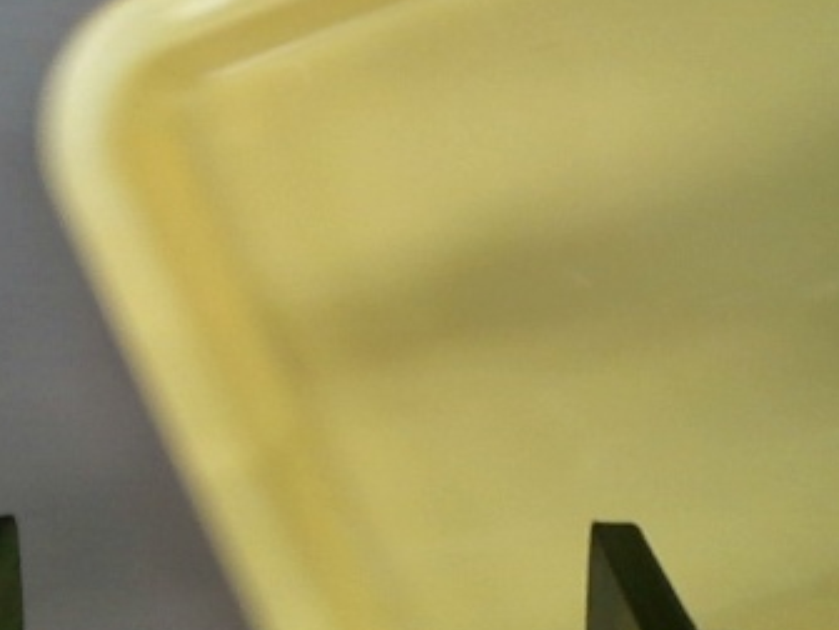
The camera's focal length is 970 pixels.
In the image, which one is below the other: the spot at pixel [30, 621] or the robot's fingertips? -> In the image, the spot at pixel [30, 621] is below the robot's fingertips.
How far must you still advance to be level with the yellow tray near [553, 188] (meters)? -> Still 0.091 meters.
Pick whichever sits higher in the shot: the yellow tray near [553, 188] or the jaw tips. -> The yellow tray near [553, 188] is higher in the shot.
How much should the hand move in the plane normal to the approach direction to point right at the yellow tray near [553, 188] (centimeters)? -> Go 5.6 centimeters to the right and 5.0 centimeters up.
